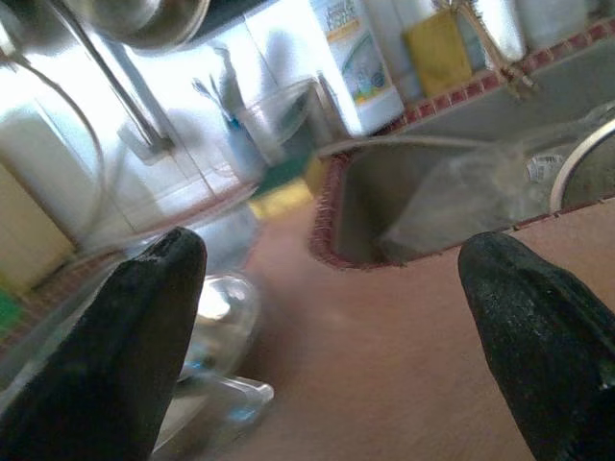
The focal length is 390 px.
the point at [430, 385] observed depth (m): 0.143
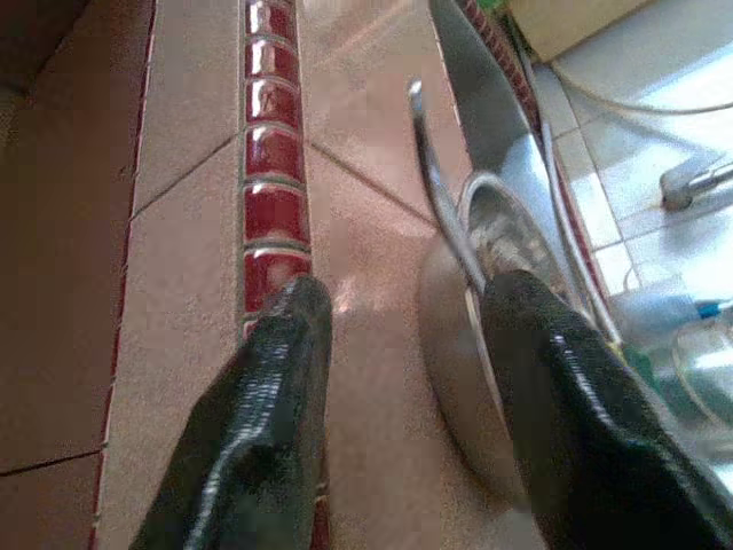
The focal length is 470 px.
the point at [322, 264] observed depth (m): 0.129
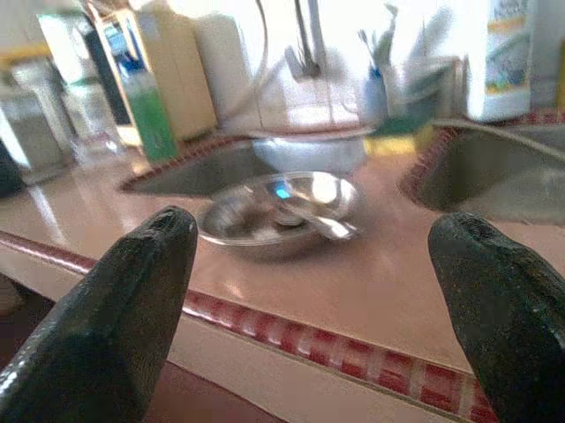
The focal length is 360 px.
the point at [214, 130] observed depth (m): 0.893
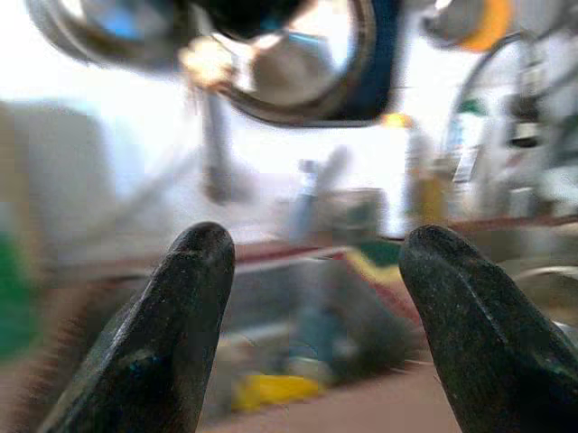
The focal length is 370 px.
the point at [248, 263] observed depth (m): 0.618
